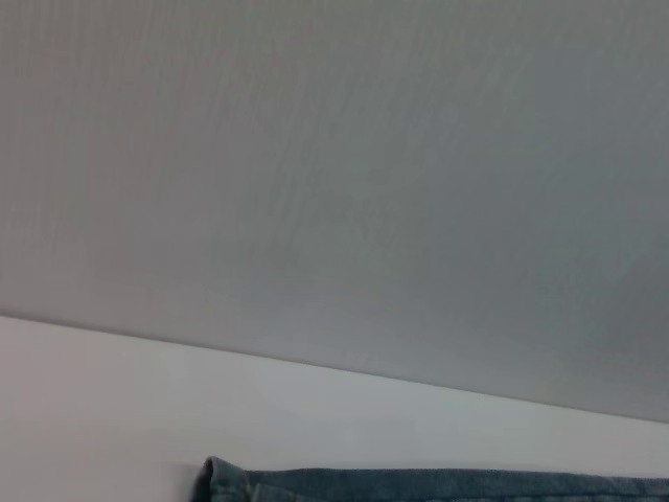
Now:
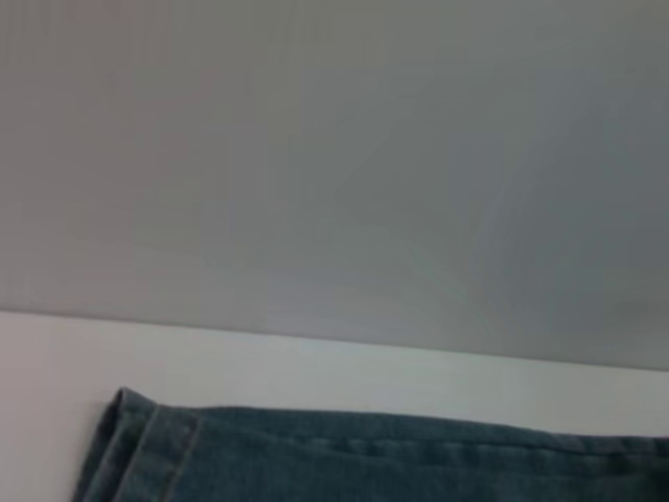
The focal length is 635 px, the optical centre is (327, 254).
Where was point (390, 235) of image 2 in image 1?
[504, 297]
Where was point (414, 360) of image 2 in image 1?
[509, 413]
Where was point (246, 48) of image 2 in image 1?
[398, 124]
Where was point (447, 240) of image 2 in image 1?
[561, 305]
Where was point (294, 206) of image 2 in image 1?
[415, 265]
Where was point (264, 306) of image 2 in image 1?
[370, 351]
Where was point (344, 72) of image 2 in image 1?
[489, 150]
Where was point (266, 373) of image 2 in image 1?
[370, 420]
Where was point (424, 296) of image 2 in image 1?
[527, 353]
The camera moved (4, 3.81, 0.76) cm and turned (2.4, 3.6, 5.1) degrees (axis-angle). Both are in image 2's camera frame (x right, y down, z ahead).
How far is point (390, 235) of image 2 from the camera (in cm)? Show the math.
Same point in image 1: (504, 297)
Lens distortion: small
Corrected for the turn = (504, 297) rotated by (-2.4, -3.6, -5.1) degrees = (466, 309)
Disparity in x = 466 − 390 = 76 px
Pixels from centre = 466 − 327 = 139 px
Depth = (focal length × move right − pixels from centre × move ahead) / disparity = (635 × 4 − 139 × 0.76) / 76 = (2540 − 105.64) / 76 = 2434.36 / 76 = 32.0 cm
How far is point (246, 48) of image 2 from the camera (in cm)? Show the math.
Same point in image 1: (398, 124)
Lens distortion: small
Corrected for the turn = (398, 124) rotated by (-2.4, -3.6, -5.1) degrees = (347, 148)
Disparity in x = 347 − 246 = 101 px
Pixels from centre = 347 − 327 = 20 px
Depth = (focal length × move right − pixels from centre × move ahead) / disparity = (635 × 4 − 20 × 0.76) / 101 = (2540 − 15.2) / 101 = 2524.8 / 101 = 25.0 cm
